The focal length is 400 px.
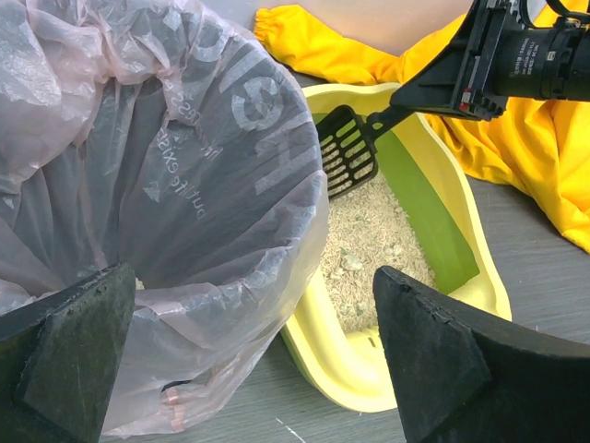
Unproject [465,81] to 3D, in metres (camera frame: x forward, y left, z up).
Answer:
(0.380, -0.155, 0.128)

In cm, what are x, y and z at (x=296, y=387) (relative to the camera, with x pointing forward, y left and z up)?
(43.1, -0.1, -17.9)

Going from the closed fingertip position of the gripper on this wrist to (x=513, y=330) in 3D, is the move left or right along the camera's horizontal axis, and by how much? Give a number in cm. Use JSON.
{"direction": "right", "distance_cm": 6.2}

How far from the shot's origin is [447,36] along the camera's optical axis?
65.8 cm

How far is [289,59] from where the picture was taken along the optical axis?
26.53 inches

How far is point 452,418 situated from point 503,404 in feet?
0.073

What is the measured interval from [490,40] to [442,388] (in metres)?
0.354

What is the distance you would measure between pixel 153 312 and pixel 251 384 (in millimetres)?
287

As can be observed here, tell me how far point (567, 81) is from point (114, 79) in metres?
0.353

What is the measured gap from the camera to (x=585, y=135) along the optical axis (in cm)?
66.0

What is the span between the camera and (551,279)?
0.661m

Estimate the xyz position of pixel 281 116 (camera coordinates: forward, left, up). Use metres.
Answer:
(0.263, 0.009, 0.069)

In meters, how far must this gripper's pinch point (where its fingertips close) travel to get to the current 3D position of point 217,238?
0.168

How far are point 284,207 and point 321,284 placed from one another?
0.496ft

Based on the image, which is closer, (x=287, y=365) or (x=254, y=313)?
(x=254, y=313)

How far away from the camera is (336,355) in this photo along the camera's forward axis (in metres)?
0.355

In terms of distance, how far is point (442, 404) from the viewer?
0.096m

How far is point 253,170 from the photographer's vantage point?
274 mm

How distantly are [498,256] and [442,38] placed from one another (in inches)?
14.01

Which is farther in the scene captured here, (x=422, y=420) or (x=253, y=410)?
(x=253, y=410)

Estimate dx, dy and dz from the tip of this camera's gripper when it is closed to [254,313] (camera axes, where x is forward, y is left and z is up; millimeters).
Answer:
(48, 4, -27)

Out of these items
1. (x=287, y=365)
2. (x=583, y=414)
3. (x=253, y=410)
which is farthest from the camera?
(x=287, y=365)

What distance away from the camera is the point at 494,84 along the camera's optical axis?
0.375 metres

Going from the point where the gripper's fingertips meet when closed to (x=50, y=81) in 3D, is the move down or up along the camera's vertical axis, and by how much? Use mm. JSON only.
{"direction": "up", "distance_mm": 100}

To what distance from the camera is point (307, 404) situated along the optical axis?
0.425m

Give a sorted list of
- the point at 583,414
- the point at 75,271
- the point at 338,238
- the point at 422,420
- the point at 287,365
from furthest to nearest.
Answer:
the point at 338,238 → the point at 287,365 → the point at 75,271 → the point at 422,420 → the point at 583,414

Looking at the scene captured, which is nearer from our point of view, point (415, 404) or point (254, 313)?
point (415, 404)
